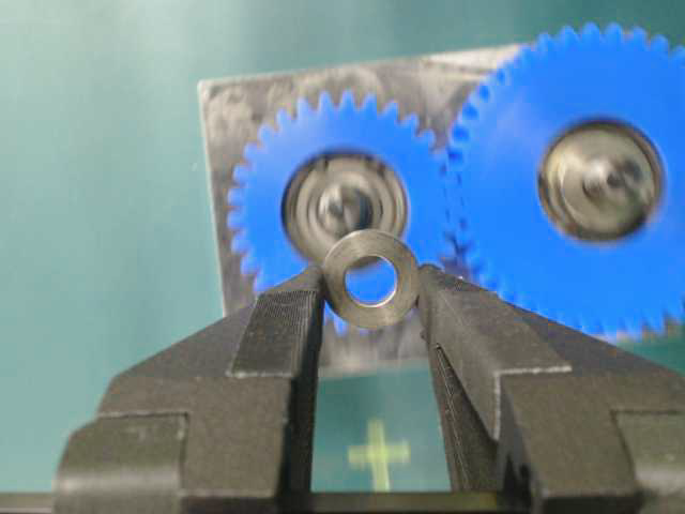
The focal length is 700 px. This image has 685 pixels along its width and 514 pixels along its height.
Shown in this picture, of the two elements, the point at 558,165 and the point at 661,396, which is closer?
the point at 661,396

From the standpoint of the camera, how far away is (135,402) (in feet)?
0.273

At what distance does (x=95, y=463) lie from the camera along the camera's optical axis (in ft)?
0.242

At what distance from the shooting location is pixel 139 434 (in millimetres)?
77

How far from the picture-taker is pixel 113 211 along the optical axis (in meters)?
0.252

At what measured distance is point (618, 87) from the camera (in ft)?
0.608

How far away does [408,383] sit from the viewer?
251 millimetres

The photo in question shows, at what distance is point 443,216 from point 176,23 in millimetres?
130

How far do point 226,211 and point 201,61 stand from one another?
0.062 metres

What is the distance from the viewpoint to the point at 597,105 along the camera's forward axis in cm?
18.6

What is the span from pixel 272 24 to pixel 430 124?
2.80 inches

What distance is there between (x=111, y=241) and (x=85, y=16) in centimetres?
8.2

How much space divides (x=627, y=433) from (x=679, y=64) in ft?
0.464

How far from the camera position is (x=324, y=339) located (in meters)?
0.228

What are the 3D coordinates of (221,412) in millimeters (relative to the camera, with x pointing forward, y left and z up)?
(81, 14, -17)

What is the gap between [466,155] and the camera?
18.7cm

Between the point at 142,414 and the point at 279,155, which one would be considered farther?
the point at 279,155

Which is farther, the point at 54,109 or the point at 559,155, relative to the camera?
the point at 54,109

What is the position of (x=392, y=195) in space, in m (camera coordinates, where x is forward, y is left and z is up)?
(0.191, -0.015, 0.020)

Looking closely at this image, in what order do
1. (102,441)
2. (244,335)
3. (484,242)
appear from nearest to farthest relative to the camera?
(102,441) < (244,335) < (484,242)

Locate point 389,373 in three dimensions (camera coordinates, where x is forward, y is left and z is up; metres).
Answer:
(0.251, -0.018, -0.038)

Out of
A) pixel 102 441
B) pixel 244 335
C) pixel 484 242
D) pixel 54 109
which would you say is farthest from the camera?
pixel 54 109
